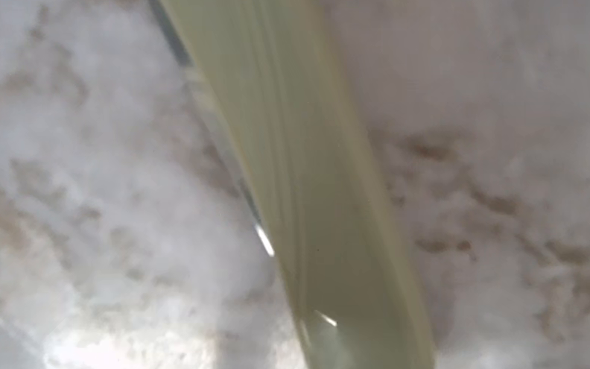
Prompt: Depth estimate for point [219, 146], please.
(A) 1.4 inches (B) 3.4 inches (C) 5.2 inches (D) 2.2 inches
Response: B

Prompt: Determine the distance from point [219, 146] to point [166, 287].
(A) 2.4 inches (B) 1.1 inches
Response: B

Prompt: Is point [388, 112] more than 5.1 inches from where the picture was taken?
(A) No (B) Yes
Response: A

Prompt: Give the depth of point [166, 287] relative to the camera.
(A) 2.5 inches (B) 3.7 inches
Response: B

Prompt: Give me the depth of point [481, 284].
(A) 6.8 inches (B) 3.5 inches
Response: B

Prompt: What is the direct line distance between point [371, 193] and point [388, 112]?
Response: 0.5 inches

Prompt: What is the direct line distance between point [481, 284] and point [261, 103]?
(A) 0.9 inches (B) 4.1 inches (C) 1.9 inches (D) 8.8 inches
Response: C

Prompt: Looking at this photo, what's the depth of point [69, 33]?
(A) 3.3 inches (B) 7.0 inches
Response: A

